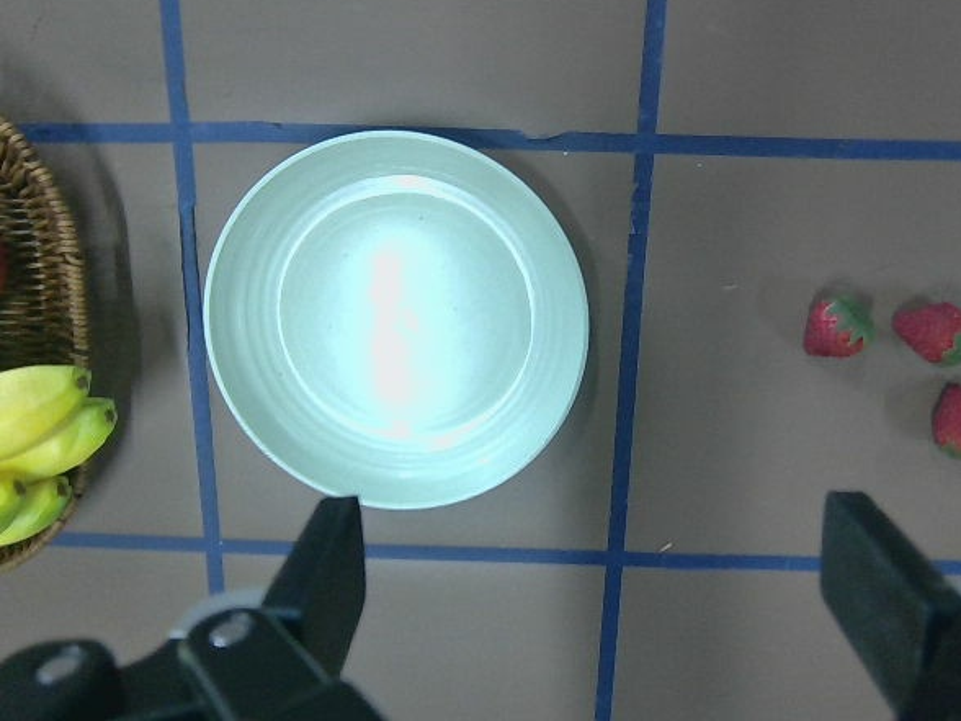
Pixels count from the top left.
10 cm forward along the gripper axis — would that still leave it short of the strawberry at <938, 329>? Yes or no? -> yes
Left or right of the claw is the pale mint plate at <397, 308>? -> left
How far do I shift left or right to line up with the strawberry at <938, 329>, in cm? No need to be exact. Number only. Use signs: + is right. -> +19
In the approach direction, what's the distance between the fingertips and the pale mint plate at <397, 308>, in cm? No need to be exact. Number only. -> 25
